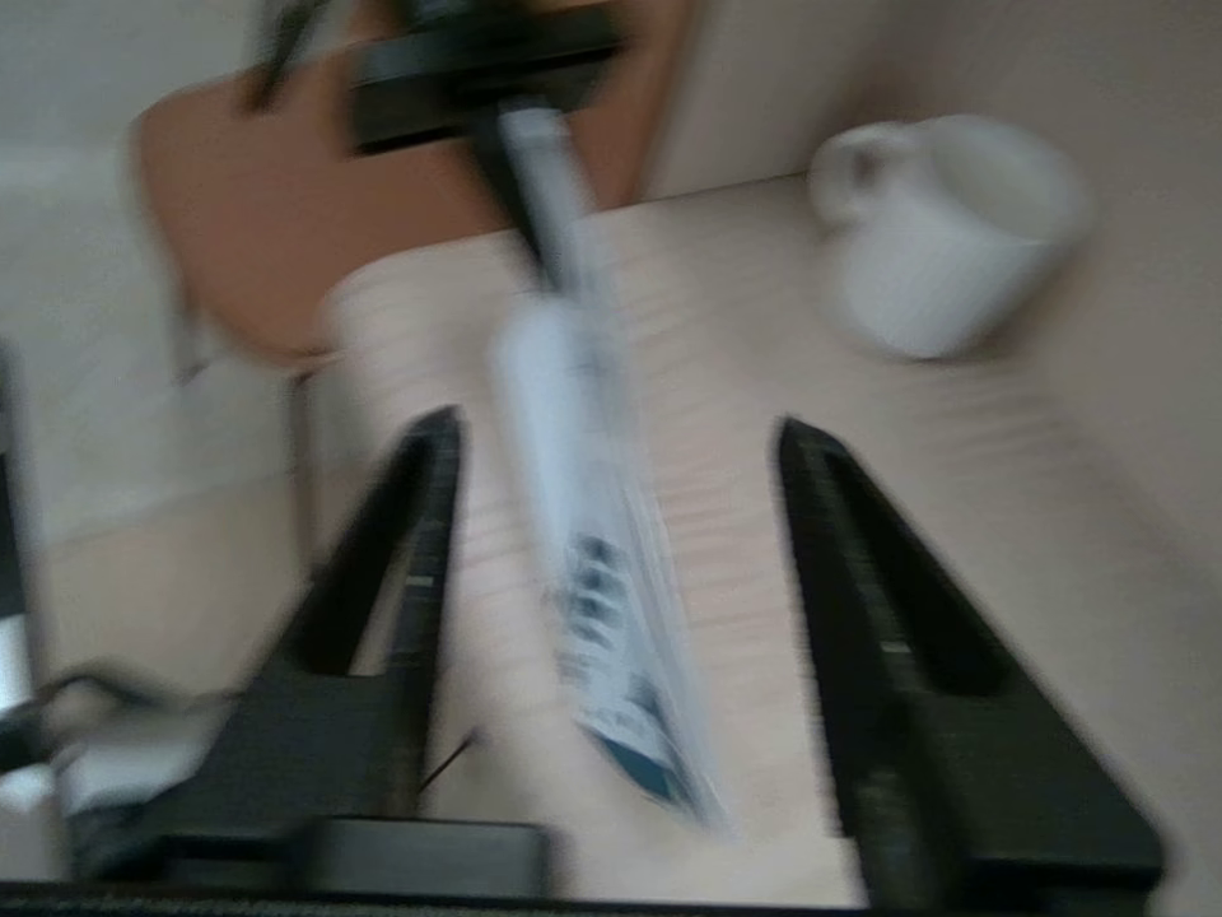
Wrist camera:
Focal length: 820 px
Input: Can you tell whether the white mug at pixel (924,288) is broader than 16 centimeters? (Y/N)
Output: N.
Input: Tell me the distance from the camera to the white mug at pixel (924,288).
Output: Roughly 40.5 centimeters.
